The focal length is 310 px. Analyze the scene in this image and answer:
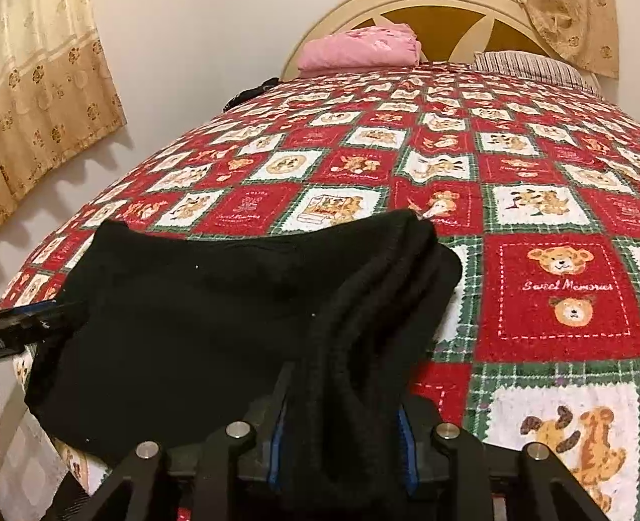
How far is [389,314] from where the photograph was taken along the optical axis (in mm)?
117

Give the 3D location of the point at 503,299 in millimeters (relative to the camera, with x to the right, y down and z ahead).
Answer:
(94, 18, 138)

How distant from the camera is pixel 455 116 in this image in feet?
1.50

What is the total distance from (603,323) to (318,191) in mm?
266

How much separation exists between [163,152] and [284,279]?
2.338 feet

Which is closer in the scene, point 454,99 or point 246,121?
point 454,99

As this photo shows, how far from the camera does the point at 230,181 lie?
383mm

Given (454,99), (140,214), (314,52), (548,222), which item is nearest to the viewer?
(548,222)

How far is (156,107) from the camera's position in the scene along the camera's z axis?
148.4 cm

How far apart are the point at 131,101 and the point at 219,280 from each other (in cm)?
175.8

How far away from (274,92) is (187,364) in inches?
46.97

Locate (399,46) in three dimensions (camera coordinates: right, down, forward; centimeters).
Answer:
(33.9, -99.7, 113.9)

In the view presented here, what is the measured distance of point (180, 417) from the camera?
129 millimetres

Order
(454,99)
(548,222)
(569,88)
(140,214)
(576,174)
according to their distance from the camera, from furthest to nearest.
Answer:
(569,88), (454,99), (140,214), (576,174), (548,222)

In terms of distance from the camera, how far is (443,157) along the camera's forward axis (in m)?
0.32

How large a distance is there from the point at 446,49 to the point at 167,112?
163.6cm

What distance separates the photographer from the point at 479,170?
0.28 m

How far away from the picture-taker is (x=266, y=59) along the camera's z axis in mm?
1726

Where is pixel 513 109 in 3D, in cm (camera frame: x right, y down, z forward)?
(38.4, -32.1, 48.9)

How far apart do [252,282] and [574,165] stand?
14.44 inches

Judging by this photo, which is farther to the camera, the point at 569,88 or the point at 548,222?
the point at 569,88

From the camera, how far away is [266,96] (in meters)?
1.03
